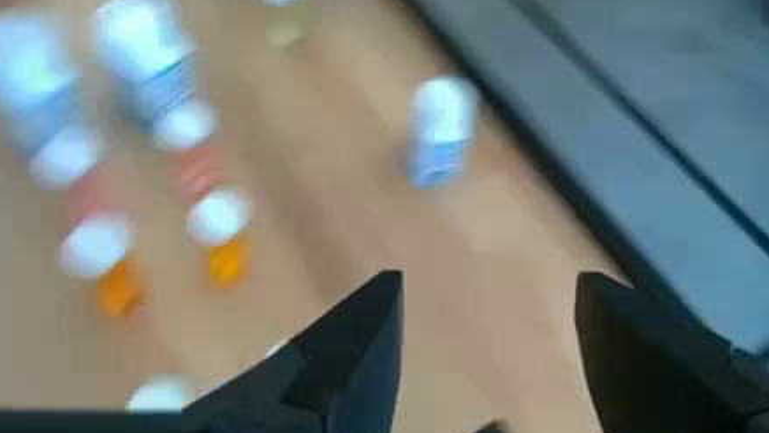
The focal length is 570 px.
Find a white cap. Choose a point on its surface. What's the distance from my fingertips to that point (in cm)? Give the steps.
Where the fingertips would meet: pixel (489, 304), depth ≈ 10.9 cm
White cap: pixel (220, 212), depth ≈ 31.2 cm
Ahead = object depth - fingertip depth = 31.2 - 10.9 = 20.3 cm
Right of the fingertips ≈ -12.9 cm
Down from the fingertips ≈ -1.6 cm
Straight-line distance = sqrt(ahead^2 + right^2 + down^2) = sqrt(20.3^2 + (-12.9)^2 + (-1.6)^2) = 24.1 cm
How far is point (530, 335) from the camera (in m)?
0.430
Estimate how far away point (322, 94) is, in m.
0.530
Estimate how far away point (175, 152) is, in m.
0.401
